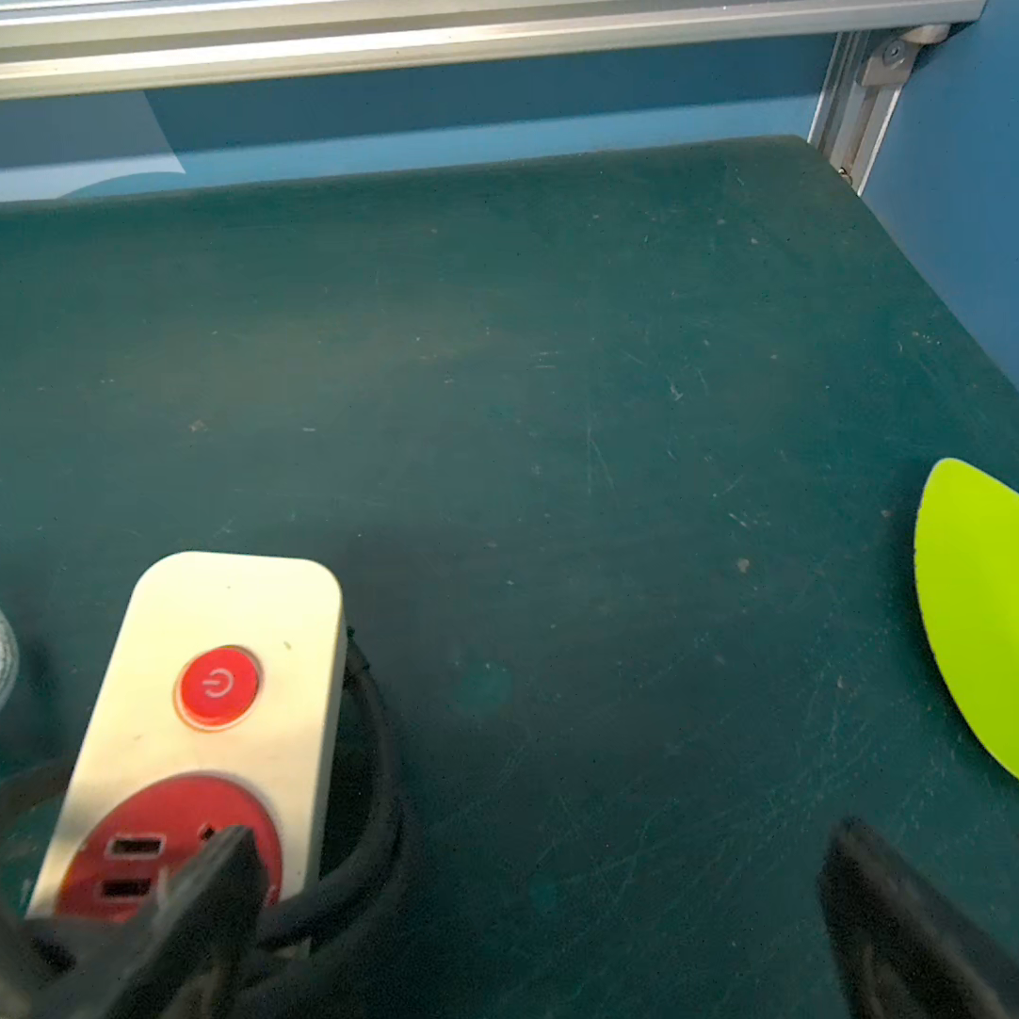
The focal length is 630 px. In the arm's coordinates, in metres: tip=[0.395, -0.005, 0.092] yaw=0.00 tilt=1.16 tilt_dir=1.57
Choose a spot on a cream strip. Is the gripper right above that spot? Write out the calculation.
Cream strip: at (232, 616)
Going straight down, the gripper lands at: (533, 957)
Error right in the image ≈ -0.067 m
Error up in the image ≈ 0.051 m
Image right, in the arm's axes = (cos(yaw), sin(yaw)) = (cos(0.00), sin(0.00)) = (1.000, 0.000)
Image up, in the arm's axes = (-sin(yaw), cos(yaw)) = (0.000, 1.000)
Move = error right × image right + error up × image up = -0.067 × (1.000, 0.000) + 0.051 × (0.000, 1.000) = (-0.067, 0.051) m
New position = tip + move = (0.395, -0.005) + (-0.067, 0.051) = (0.328, 0.046) m
Length of the move = √((-0.067)² + 0.051²) = 0.084 m
Lined up (within 0.02 m)? 0.084 ≥ 0.02, so no
